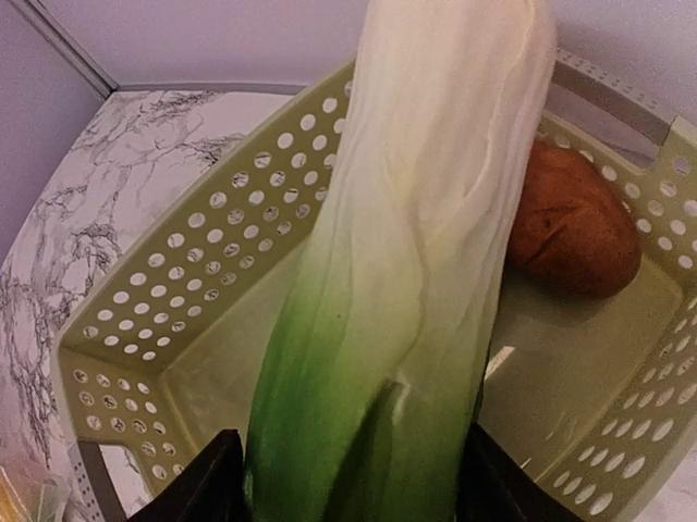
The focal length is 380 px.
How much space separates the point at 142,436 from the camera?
171 mm

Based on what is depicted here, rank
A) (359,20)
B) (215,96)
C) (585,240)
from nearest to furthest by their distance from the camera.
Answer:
(585,240)
(359,20)
(215,96)

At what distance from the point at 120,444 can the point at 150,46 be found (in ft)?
1.479

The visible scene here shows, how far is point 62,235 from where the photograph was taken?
36.5cm

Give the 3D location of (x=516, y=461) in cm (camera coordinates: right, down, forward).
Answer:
(8.2, 9.4, 14.3)

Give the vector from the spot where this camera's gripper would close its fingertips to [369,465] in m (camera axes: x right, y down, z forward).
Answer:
(0.005, -0.008, -0.022)

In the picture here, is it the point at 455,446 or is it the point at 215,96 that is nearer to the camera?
the point at 455,446

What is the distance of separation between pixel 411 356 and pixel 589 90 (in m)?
0.144

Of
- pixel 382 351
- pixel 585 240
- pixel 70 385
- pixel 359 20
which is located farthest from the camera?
pixel 359 20

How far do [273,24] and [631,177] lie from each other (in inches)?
11.21

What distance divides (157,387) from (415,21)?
242 mm

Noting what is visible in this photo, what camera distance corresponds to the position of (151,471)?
15.6cm

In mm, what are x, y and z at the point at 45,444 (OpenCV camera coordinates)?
(-276, 175, 246)

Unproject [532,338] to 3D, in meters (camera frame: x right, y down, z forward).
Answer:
(0.094, 0.039, 0.164)

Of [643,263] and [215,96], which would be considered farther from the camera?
[215,96]

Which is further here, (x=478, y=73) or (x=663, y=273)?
(x=663, y=273)

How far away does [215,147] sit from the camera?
0.316 meters

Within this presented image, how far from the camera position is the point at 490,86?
0.262 ft

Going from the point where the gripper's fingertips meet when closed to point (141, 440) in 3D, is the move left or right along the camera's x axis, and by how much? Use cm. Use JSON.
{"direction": "left", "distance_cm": 10.9}

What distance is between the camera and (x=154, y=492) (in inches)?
5.72

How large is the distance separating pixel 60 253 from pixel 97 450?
1.027ft

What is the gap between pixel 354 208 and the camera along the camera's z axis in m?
0.079

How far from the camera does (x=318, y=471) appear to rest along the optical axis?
0.229 ft

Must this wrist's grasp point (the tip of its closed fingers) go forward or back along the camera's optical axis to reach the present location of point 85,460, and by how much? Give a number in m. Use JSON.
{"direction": "forward", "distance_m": 0.032}

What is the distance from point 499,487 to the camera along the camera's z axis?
0.064 m

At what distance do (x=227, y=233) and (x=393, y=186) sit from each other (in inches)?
5.34

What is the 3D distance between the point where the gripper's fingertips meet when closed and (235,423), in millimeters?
128
